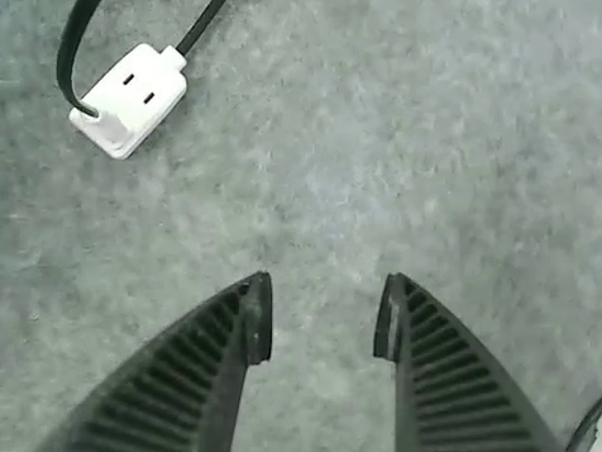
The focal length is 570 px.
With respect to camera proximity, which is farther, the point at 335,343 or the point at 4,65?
the point at 335,343

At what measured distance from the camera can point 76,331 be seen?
0.919ft

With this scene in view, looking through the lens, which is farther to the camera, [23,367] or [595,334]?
[595,334]

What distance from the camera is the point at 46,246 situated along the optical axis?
275mm

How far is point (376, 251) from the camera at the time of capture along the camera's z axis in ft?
1.01

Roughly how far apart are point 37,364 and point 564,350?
0.28m

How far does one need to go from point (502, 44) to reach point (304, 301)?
0.602 ft

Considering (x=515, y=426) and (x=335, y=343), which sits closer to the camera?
(x=515, y=426)

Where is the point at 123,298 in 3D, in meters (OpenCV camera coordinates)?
(-0.086, 0.035, 0.283)

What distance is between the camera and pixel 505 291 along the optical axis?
1.060ft

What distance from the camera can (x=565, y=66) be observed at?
0.33 meters

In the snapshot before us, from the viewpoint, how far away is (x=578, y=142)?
32.9 cm

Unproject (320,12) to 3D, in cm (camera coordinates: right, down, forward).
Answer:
(1.0, -11.3, 29.7)

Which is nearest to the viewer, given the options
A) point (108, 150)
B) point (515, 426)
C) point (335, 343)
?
point (515, 426)

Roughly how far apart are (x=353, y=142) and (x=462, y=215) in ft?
0.24

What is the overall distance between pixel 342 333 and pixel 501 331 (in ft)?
0.31

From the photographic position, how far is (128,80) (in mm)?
266

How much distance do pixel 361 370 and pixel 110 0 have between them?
8.90 inches

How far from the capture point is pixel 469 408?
88 mm

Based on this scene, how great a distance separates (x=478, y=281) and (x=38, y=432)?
236mm

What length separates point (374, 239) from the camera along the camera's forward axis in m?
0.31

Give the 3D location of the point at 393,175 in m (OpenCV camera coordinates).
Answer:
(0.051, -0.028, 0.307)

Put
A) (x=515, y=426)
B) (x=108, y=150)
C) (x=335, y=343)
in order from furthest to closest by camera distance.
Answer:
1. (x=335, y=343)
2. (x=108, y=150)
3. (x=515, y=426)
